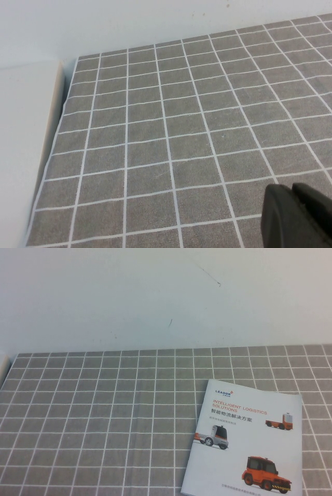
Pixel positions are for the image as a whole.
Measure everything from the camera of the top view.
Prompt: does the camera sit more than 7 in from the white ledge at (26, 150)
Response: yes

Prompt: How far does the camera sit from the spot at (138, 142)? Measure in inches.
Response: 14.7 in

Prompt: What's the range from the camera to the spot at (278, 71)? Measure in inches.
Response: 18.1 in

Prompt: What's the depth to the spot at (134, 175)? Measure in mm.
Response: 334 mm

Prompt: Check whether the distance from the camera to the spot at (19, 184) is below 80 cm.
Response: yes

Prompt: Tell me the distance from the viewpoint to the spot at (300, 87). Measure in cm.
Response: 42.2 cm

